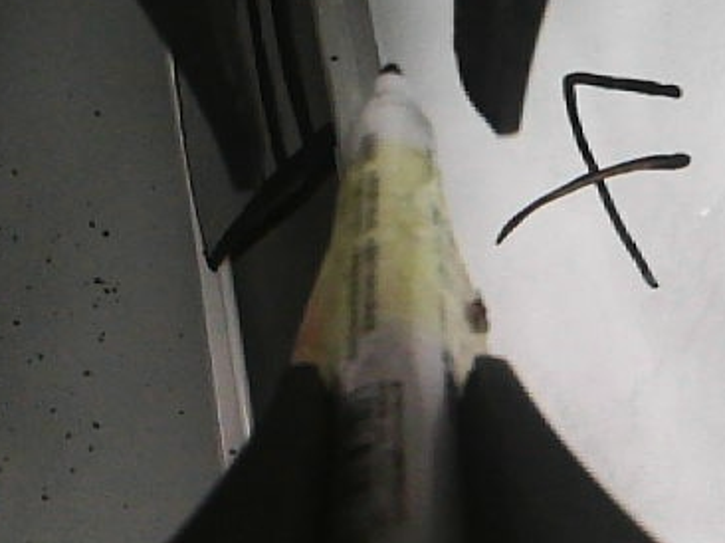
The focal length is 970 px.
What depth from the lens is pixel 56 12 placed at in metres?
1.150

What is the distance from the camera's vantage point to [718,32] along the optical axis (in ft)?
0.876

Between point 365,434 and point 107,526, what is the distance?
101.8 cm

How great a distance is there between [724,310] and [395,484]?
0.193 m

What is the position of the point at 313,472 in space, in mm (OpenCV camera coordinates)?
(-4, 18, 91)

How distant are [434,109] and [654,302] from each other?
0.092m

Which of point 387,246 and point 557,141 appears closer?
point 387,246

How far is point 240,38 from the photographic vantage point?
139mm

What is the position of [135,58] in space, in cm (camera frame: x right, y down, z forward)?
(-27.6, -25.9, 117.2)

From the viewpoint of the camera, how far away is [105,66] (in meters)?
1.157

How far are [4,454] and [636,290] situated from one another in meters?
0.896

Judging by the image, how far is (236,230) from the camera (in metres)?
0.616

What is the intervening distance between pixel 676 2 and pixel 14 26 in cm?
101.2

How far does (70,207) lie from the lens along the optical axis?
1109 millimetres

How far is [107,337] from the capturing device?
1.093m

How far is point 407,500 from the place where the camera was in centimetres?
9.5

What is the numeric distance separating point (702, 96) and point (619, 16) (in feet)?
0.115

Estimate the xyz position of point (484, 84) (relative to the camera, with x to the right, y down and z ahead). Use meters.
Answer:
(0.020, -0.031, 0.160)

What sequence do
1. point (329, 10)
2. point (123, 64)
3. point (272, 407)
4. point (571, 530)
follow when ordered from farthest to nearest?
point (123, 64), point (329, 10), point (272, 407), point (571, 530)

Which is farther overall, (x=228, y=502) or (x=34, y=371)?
(x=34, y=371)

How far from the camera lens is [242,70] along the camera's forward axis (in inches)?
5.58

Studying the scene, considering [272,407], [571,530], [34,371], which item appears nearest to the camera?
[571,530]

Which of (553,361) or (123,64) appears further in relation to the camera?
(123,64)
